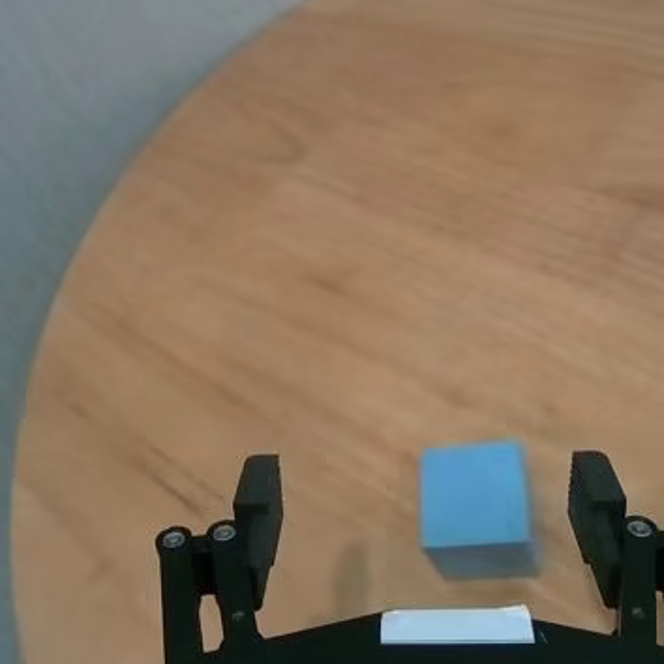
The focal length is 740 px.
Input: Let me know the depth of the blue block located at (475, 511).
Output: Roughly 0.205m.
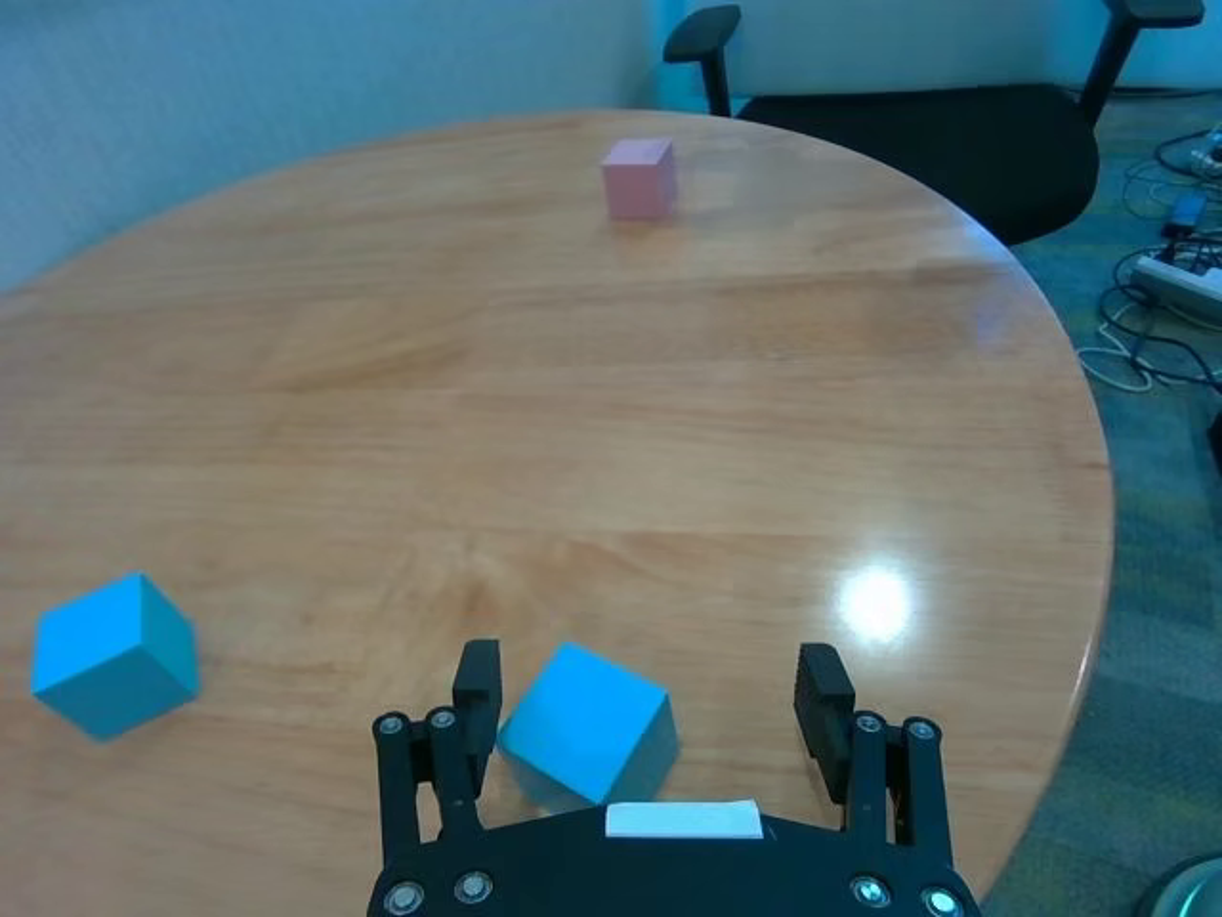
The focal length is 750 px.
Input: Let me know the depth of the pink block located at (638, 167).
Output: Roughly 0.376m.
